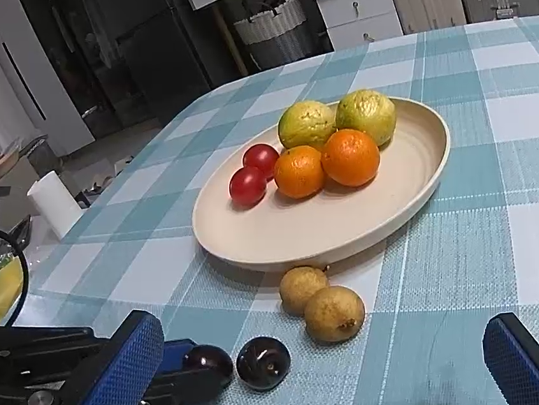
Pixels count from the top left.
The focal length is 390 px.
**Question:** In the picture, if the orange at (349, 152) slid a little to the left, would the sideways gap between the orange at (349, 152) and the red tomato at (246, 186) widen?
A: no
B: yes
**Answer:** A

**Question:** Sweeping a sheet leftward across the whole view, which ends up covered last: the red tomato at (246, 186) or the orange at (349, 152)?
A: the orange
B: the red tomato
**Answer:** B

